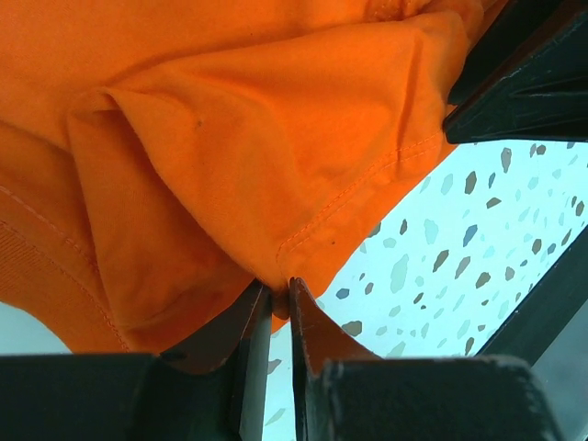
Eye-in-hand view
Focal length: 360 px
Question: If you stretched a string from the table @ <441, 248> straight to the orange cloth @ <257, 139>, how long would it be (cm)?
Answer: 17 centimeters

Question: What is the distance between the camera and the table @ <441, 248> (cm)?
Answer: 25 centimeters

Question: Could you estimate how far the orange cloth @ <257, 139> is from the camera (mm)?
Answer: 130 millimeters

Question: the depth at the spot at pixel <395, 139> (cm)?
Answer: 17 centimeters

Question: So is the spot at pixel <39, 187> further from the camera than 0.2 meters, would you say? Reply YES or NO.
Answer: NO

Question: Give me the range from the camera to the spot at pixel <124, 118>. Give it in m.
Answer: 0.12 meters

